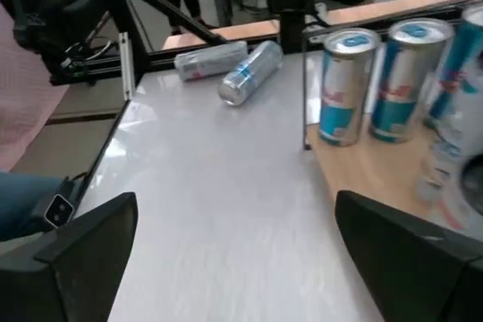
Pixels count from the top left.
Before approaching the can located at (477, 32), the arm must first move 0.24 m to the right and 0.07 m up.
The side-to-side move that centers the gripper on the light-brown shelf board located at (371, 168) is 0.18 m to the right.
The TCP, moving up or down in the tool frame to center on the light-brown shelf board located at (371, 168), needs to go 0.07 m down.
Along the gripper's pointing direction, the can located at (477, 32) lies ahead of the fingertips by 0.21 m.
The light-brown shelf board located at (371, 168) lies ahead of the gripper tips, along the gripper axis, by 0.23 m.
